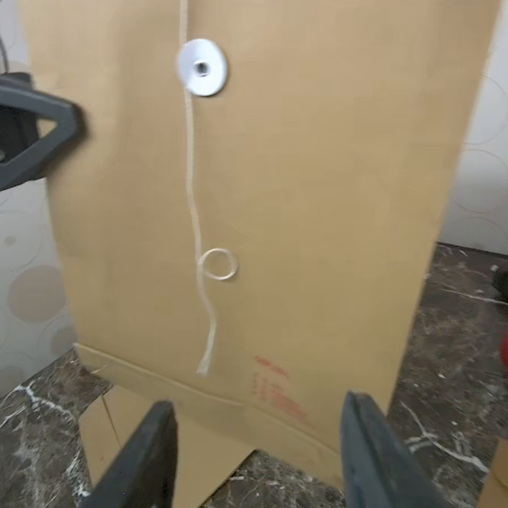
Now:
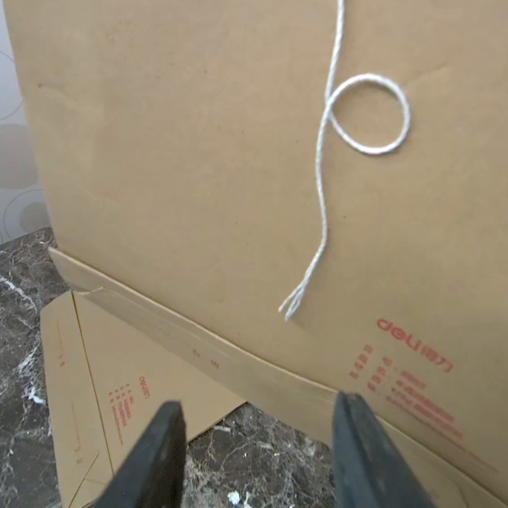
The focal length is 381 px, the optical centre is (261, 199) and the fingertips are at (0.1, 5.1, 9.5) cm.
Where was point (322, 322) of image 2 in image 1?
[229, 365]
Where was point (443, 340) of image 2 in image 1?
[282, 362]
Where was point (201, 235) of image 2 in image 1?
[159, 318]
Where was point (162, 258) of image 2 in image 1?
[142, 339]
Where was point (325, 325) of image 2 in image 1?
[231, 367]
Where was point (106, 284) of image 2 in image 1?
[110, 361]
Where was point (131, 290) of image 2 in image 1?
[125, 362]
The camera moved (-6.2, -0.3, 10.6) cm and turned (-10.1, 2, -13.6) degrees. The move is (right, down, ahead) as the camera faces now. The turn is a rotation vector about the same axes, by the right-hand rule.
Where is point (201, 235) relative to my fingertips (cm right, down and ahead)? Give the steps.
In image 1: (159, 318)
Lens distortion: small
Corrected for the turn = (159, 318) rotated by (10.1, -2, 13.6) degrees = (131, 221)
Parallax in x = 131 − 201 = -70 px
Pixels from centre = 131 − 261 = -130 px
Depth = (focal length × move right − pixels from centre × move ahead) / parallax = (381 × (-6.2) − (-130) × 10.6) / (-70) = (-2362.2 − (-1378)) / (-70) = -984.2 / (-70) = 14.1 cm
Right of the camera = (x − centre x) × depth / focal length = (201 − 261) × 14.1 / 381 = -2.2 cm
Down from the camera = (y − centre y) × depth / focal length = (235 − 199) × 14.1 / 381 = 1.3 cm
From the fingertips = (right, down, depth) − fingertips = (-2.2, 1.3, 14.1) − (0.1, 5.1, 9.5) = (-2.3, -3.8, 4.6) cm
If I closed now, would that point be between the fingertips? no
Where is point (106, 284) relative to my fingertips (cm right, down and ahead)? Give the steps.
In image 1: (110, 361)
Lens distortion: small, but non-square pixels can throw off triangulation
Estimated depth ≈ 19.5 cm
Right of the camera ≈ -7.9 cm
Down from the camera ≈ 4.1 cm
From the fingertips = (right, down, depth) − fingertips = (-7.9, 4.1, 19.5) − (0.1, 5.1, 9.5) = (-8.0, -1.0, 10.0) cm
If I closed now, would that point be between the fingertips? no
